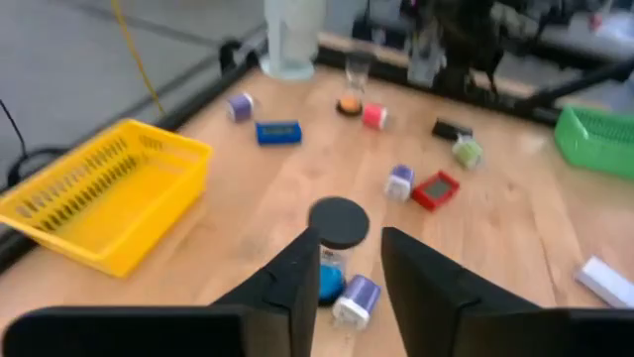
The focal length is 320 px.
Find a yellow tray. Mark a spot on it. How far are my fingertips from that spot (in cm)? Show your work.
Where the fingertips would meet: pixel (349, 238), depth ≈ 11.0 cm
Yellow tray: pixel (97, 206), depth ≈ 32.8 cm
Ahead = object depth − fingertip depth = 32.8 − 11.0 = 21.8 cm
Right of the fingertips ≈ -23.9 cm
Down from the fingertips ≈ 0.7 cm
Distance = √(ahead² + right² + down²) = √(21.8² + (-23.9)² + 0.7²) = 32.4 cm
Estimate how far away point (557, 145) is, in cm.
54.4
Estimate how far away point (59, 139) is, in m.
1.587
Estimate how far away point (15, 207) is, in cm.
26.1
